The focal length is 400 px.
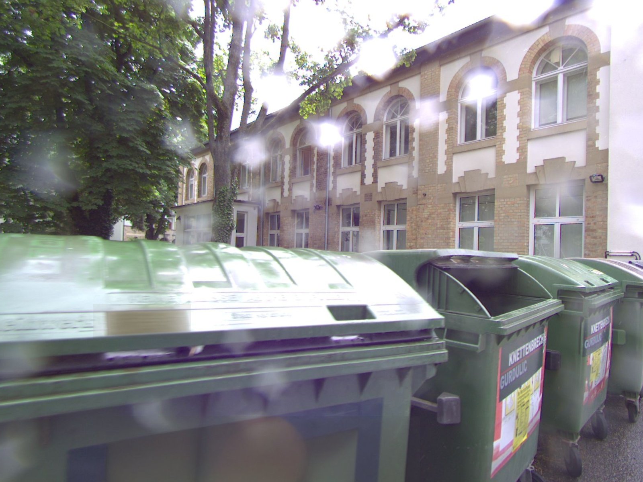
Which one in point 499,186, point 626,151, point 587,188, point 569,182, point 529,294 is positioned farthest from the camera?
point 499,186

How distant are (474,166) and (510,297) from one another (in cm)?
940

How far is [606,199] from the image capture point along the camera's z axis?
8.71 meters

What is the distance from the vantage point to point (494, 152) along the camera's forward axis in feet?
35.4

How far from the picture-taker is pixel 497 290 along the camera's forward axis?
8.83 ft

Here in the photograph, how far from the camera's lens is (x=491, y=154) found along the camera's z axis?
35.8 feet

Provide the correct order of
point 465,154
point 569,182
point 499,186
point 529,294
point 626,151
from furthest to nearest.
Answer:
point 465,154, point 499,186, point 569,182, point 626,151, point 529,294

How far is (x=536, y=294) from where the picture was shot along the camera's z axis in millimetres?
2512

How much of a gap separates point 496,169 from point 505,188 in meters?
0.58

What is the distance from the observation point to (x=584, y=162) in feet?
30.1

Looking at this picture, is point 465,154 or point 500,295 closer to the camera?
point 500,295

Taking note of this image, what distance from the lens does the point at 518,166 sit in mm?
10264

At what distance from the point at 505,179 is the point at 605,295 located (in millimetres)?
8360

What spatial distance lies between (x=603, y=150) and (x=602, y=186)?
0.77 meters

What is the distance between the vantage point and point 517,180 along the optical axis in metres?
10.3

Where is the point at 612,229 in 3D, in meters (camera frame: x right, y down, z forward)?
(6.61, -0.24, 8.61)

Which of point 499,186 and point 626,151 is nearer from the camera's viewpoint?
point 626,151

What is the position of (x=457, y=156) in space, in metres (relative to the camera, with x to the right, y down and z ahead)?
(4.31, -2.41, 11.67)

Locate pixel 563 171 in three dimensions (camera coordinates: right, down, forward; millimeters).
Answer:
(6057, -1598, 9445)

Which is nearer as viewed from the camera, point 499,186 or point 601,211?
point 601,211

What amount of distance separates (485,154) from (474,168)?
1.51 feet

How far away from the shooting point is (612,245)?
859 cm

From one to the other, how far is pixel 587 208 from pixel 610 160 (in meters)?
1.08
